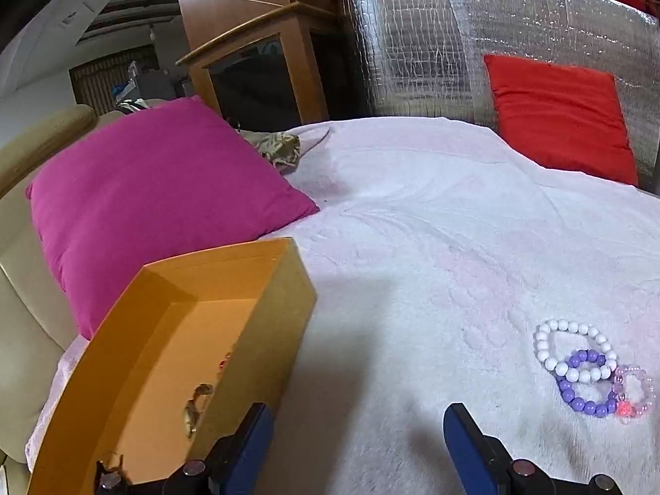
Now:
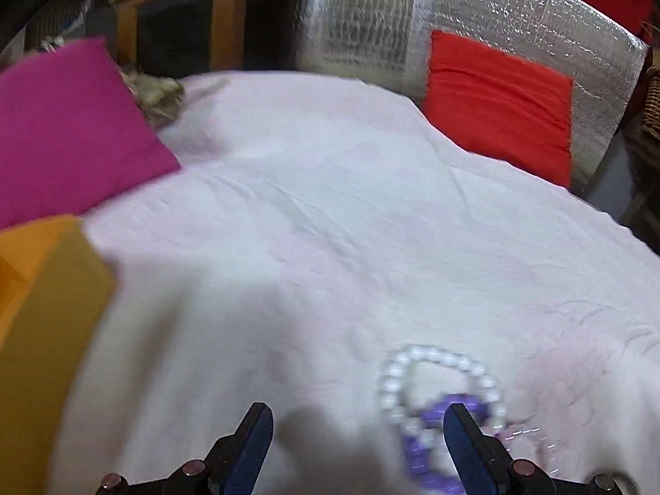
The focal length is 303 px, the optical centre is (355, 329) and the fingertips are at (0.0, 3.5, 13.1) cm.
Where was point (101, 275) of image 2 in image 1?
[308, 286]
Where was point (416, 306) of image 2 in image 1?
[546, 294]
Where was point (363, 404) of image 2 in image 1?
[528, 359]
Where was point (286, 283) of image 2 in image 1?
[456, 285]
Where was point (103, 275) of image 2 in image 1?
[309, 287]
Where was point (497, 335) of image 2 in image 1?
[602, 308]
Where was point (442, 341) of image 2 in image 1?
[567, 315]
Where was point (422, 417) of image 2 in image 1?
[566, 363]
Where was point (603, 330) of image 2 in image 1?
out of view
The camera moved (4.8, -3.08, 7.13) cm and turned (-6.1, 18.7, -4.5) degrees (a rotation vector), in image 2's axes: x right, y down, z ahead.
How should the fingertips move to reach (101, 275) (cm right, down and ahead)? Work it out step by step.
In image 1: (308, 286)
Lens distortion: too large to triangulate
Depth ≈ 13.7 cm
Right of the camera ≈ -15.8 cm
Down from the camera ≈ -3.4 cm
From the fingertips = (right, down, depth) - fingertips = (-15.8, -3.4, 13.7) - (0.0, 3.5, 13.1) = (-15.8, -6.9, 0.6) cm
Between the fingers? no
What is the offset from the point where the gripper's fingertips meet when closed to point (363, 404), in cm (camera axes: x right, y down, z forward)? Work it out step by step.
In image 1: (528, 359)
Lens distortion: significant, but it mostly cancels in the depth
Corrected for the turn = (528, 359) rotated by (6.1, -18.7, 4.5) degrees = (412, 333)
Shift in y = 333 - 404 = -71 px
Pixels from centre = 333 - 329 = 4 px
Depth = (focal length × move down - pixels from centre × move ahead) / shift = (303 × (-3.08) - 4 × 7.13) / (-71) = (-933.24 - 28.52) / (-71) = -961.76 / (-71) = 13.5 cm
Right of the camera = (x - centre x) × depth / focal length = (363 - 355) × 13.5 / 303 = 0.4 cm
Down from the camera = (y - centre y) × depth / focal length = (404 - 329) × 13.5 / 303 = 3.3 cm
From the fingertips = (right, down, depth) - fingertips = (0.4, 3.3, 13.5) - (0.0, 3.5, 13.1) = (0.4, -0.2, 0.4) cm
Between the fingers? yes
